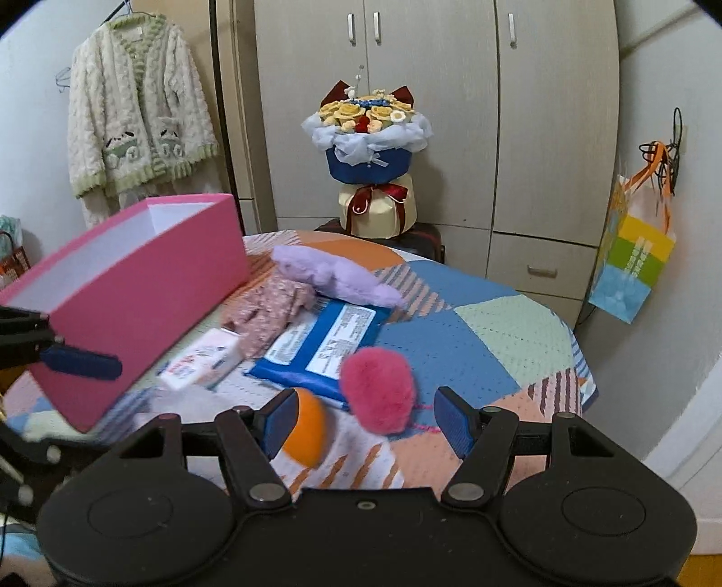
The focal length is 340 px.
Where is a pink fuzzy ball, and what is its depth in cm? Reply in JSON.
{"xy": [377, 379], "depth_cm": 21.3}
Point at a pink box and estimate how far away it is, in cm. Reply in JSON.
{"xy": [124, 290], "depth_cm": 24.1}
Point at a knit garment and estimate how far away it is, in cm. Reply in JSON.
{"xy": [139, 121], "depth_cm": 75.9}
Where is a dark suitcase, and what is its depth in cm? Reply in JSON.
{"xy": [422, 239], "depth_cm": 82.5}
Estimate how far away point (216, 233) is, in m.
0.337
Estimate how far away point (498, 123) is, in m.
0.725
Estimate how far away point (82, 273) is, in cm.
33.9
